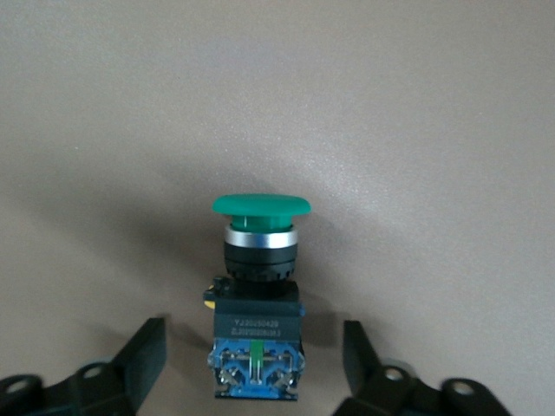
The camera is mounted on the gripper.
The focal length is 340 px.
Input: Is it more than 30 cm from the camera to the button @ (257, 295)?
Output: No
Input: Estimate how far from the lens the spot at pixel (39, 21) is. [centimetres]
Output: 14.7 cm
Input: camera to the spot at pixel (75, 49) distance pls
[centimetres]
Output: 14.8 cm
